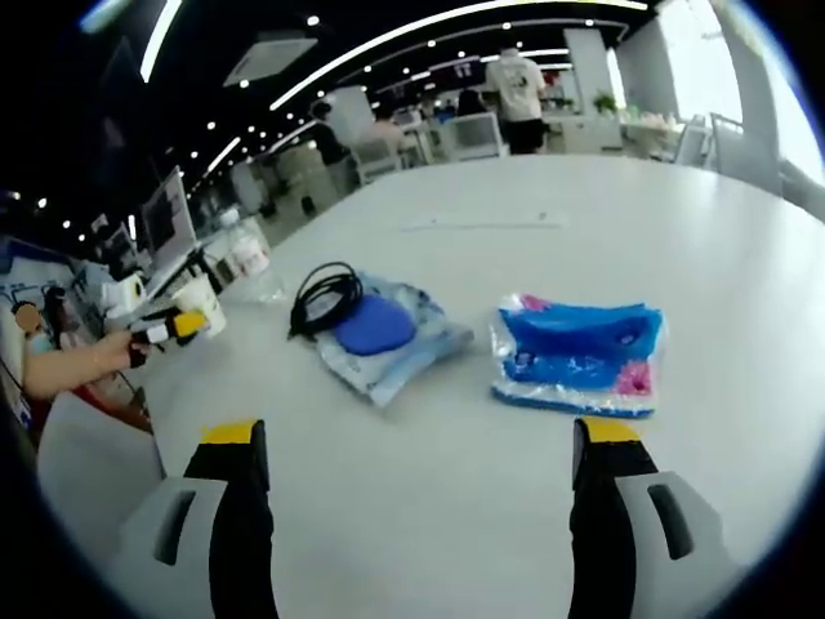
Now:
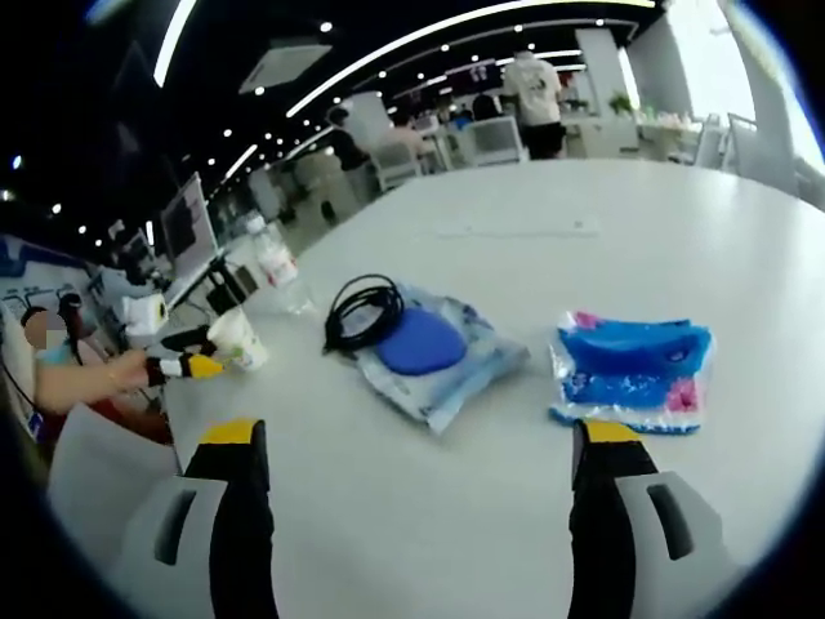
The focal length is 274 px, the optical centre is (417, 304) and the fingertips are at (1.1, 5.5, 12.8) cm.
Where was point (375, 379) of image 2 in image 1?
[331, 360]
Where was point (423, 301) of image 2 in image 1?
[381, 288]
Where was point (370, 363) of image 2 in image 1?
[328, 344]
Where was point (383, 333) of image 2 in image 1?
[341, 317]
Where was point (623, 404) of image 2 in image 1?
[566, 384]
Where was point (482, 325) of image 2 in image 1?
[433, 309]
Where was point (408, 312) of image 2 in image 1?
[367, 298]
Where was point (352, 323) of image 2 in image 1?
[315, 308]
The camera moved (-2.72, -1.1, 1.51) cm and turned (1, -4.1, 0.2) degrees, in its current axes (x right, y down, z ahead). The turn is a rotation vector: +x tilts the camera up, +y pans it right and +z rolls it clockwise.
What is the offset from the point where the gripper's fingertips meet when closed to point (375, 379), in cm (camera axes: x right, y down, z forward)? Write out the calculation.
Match in image 1: (331, 360)
Lens distortion: too large to triangulate
Depth ~ 24.4 cm
Right of the camera ~ -3.9 cm
Down from the camera ~ 7.0 cm
From the fingertips = (right, down, depth) - fingertips = (-3.9, 7.0, 24.4) - (1.1, 5.5, 12.8) = (-5.0, 1.5, 11.6) cm
Between the fingers? no
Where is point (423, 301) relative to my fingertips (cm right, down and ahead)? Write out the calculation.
Match in image 1: (381, 288)
Lens distortion: small
With the camera's turn undone = (381, 288) rotated by (-1, 4.1, -0.2) degrees = (401, 293)
Disparity in x = 401 - 423 = -22 px
Pixels from centre = 401 - 417 = -16 px
Depth = (focal length * move right - pixels from centre * move ahead) / disparity = (274 * (-2.72) - (-16) * 1.51) / (-22) = (-745.28 - (-24.16)) / (-22) = -721.12 / (-22) = 32.8 cm
Right of the camera = (x - centre x) * depth / focal length = (423 - 417) * 32.8 / 274 = 0.7 cm
Down from the camera = (y - centre y) * depth / focal length = (301 - 304) * 32.8 / 274 = -0.4 cm
From the fingertips = (right, down, depth) - fingertips = (0.7, -0.4, 32.8) - (1.1, 5.5, 12.8) = (-0.4, -5.9, 20.0) cm
Between the fingers? no
